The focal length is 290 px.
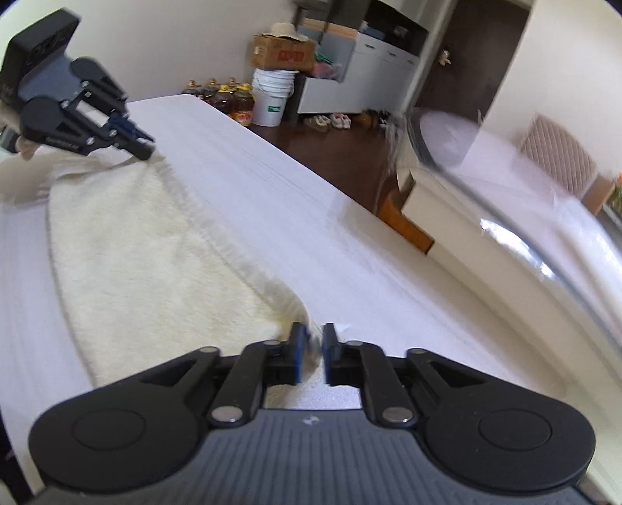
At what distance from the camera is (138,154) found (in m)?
0.242

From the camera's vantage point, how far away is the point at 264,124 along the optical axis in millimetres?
1939

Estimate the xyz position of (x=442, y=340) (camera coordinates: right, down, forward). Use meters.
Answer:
(0.106, 0.064, 0.215)

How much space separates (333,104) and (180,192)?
2.336 metres

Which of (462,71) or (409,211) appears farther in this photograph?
(462,71)

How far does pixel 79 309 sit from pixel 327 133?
7.587 feet

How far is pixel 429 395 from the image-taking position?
0.216 feet

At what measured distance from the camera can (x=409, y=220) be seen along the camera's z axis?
286mm

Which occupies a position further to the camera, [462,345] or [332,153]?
[332,153]

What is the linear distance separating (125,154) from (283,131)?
6.213 ft

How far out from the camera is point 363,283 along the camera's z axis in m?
0.236

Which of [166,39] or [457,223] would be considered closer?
[457,223]

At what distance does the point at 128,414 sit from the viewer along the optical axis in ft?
0.156

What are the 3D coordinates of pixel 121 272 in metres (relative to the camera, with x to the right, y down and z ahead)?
(-0.135, 0.007, 0.171)

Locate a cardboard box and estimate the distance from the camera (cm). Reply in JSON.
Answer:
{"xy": [283, 54], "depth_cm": 155.7}

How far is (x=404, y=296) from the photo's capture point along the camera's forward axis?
23.9 centimetres

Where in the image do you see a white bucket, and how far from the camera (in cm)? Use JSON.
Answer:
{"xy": [271, 97], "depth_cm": 177.9}

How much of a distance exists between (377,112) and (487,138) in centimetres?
246.6

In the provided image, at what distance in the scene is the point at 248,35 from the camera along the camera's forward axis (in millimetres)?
1511
